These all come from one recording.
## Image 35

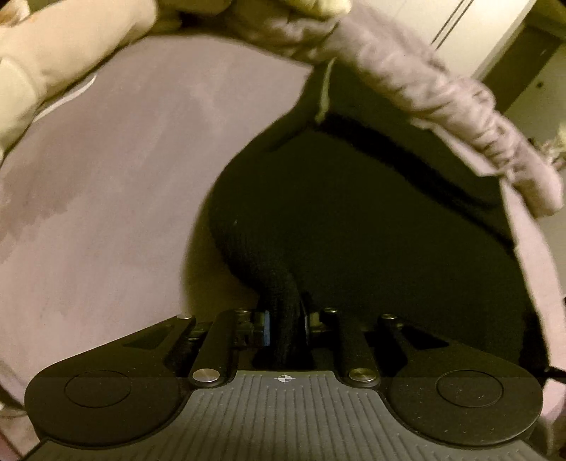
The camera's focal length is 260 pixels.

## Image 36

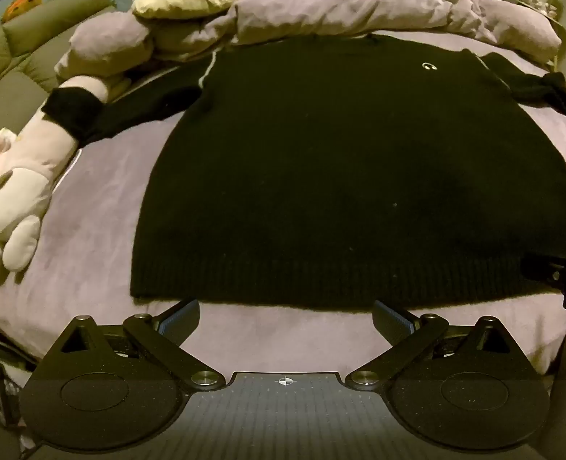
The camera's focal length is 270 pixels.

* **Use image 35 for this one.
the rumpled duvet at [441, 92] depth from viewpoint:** 54.2 cm
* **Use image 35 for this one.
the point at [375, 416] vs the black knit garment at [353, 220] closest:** the point at [375, 416]
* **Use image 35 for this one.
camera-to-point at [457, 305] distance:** 26.1 cm
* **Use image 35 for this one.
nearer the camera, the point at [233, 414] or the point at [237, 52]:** the point at [233, 414]
